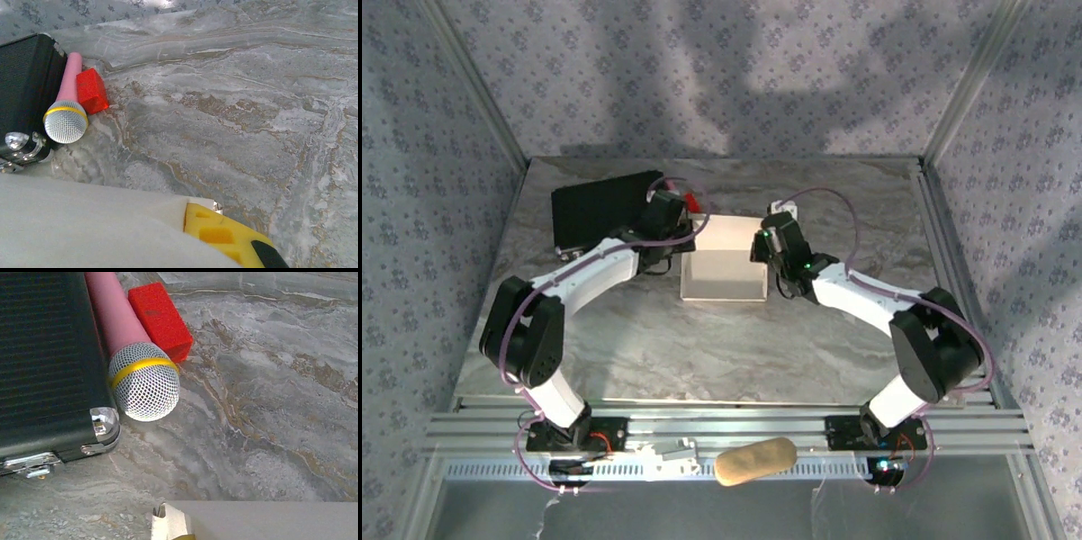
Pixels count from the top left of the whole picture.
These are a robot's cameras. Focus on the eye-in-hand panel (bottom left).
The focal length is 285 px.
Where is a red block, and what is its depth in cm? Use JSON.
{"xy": [160, 321], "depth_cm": 22.4}
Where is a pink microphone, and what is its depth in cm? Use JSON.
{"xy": [141, 373], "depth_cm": 18.6}
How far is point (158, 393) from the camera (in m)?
0.194
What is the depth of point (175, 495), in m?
0.221
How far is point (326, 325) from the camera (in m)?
0.304
